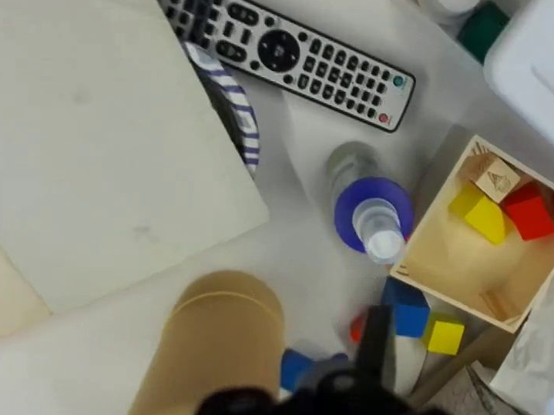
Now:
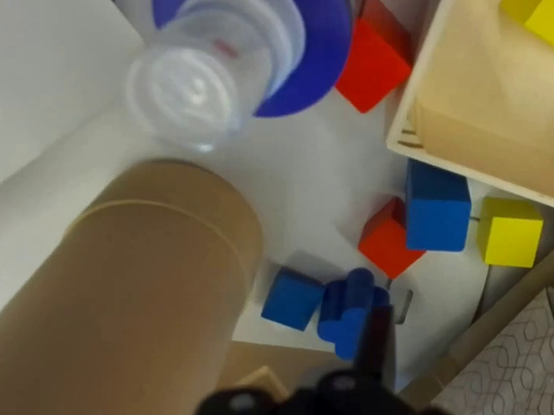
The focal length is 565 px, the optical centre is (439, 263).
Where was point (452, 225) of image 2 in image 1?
[418, 321]
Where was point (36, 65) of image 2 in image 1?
[205, 213]
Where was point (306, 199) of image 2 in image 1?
[318, 303]
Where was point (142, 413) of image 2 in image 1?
hidden
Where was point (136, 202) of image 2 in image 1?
[233, 294]
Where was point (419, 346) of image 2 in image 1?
hidden
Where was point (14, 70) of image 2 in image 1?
[191, 214]
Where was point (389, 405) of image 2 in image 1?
on the gripper
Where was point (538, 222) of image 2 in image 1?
[461, 326]
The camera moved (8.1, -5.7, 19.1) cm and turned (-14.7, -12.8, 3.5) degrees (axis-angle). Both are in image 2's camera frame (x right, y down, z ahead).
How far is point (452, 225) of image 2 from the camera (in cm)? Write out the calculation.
Same point in image 1: (418, 321)
Lens distortion: small
Corrected for the turn = (418, 321) rotated by (14.7, 12.8, -3.5) degrees = (546, 172)
Parallax in x = 546 - 452 = 94 px
Pixels from centre = 546 - 439 = 107 px
Depth = (focal length * move right - pixels from centre * move ahead) / parallax = (565 * 8.1 - 107 * 19.1) / 94 = (4576.5 - 2043.7) / 94 = 2532.8 / 94 = 26.9 cm
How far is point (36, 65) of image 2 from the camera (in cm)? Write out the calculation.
Same point in image 1: (205, 213)
Lens distortion: small
Corrected for the turn = (205, 213) rotated by (14.7, 12.8, -3.5) degrees = (328, 79)
Parallax in x = 328 - 36 = 292 px
Pixels from centre = 328 - 439 = -111 px
Depth = (focal length * move right - pixels from centre * move ahead) / parallax = (565 * 8.1 - (-111) * 19.1) / 292 = (4576.5 - (-2120.1)) / 292 = 6696.6 / 292 = 22.9 cm
